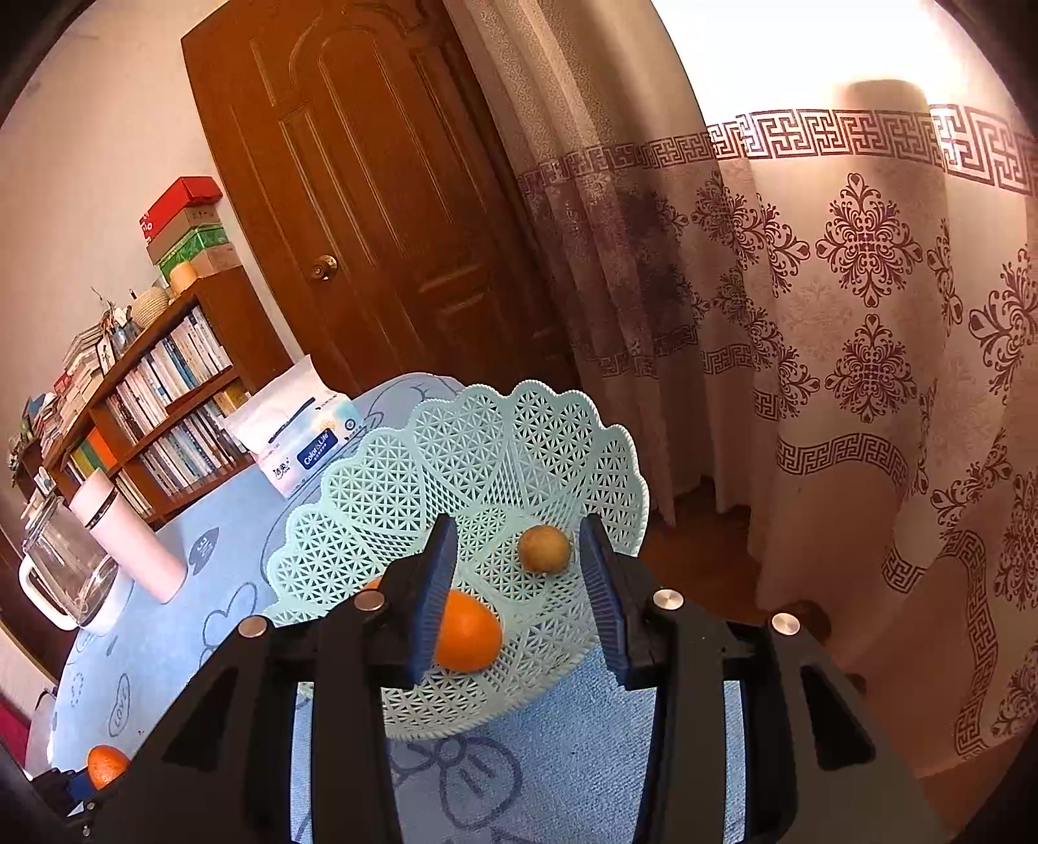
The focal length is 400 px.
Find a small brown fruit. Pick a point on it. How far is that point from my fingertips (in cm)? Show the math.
Where the fingertips would meet: at (517, 535), depth ~ 12.9 cm
Small brown fruit: at (543, 549), depth ~ 19.2 cm
Forward = object depth - fingertip depth = 19.2 - 12.9 = 6.3 cm
Right of the fingertips ~ 1.3 cm
Down from the fingertips ~ 2.5 cm
Total distance = sqrt(forward**2 + right**2 + down**2) = sqrt(6.3**2 + 1.3**2 + 2.5**2) = 6.9 cm
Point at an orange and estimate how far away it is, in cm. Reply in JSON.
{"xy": [465, 630], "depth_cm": 15.4}
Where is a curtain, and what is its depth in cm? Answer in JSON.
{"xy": [843, 293], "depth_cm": 30.2}
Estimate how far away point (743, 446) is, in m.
0.771
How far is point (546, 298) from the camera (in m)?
1.124
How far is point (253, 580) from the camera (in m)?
0.275
